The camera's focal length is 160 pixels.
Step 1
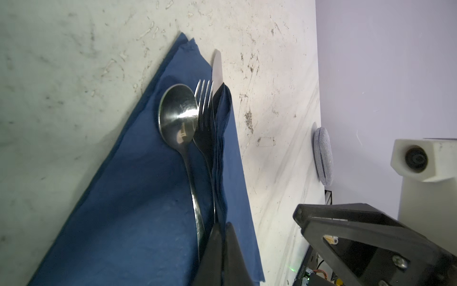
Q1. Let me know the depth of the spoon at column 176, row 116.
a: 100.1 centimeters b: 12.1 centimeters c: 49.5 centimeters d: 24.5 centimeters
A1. b

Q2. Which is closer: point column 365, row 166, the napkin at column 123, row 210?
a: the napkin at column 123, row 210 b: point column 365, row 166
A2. a

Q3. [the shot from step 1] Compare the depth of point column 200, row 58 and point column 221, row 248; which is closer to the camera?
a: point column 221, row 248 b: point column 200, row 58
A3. a

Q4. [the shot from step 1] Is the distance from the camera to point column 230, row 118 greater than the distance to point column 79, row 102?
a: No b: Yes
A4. b

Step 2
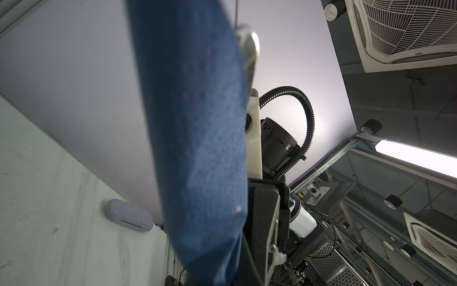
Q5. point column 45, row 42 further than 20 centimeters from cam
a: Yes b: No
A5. a

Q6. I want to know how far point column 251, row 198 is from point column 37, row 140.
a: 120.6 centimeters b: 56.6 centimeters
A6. b

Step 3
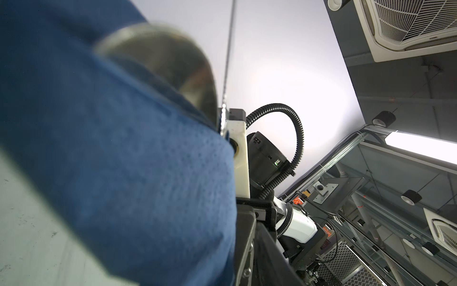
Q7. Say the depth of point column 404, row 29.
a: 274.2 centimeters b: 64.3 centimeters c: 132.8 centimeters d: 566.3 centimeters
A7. c

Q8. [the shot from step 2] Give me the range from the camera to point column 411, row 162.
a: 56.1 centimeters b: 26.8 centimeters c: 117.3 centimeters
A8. a

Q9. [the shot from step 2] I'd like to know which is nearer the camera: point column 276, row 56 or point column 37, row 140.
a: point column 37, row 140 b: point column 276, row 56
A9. a

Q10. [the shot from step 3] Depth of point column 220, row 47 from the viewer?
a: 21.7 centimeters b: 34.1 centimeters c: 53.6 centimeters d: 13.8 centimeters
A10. c

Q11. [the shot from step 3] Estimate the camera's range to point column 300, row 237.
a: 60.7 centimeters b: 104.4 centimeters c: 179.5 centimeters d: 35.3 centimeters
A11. d

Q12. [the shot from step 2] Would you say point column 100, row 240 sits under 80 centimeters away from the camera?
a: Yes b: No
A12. a

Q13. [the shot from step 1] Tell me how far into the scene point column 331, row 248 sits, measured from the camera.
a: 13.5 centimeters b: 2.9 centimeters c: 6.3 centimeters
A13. a

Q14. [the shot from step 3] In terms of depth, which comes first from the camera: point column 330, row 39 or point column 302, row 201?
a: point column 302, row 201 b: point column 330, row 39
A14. b

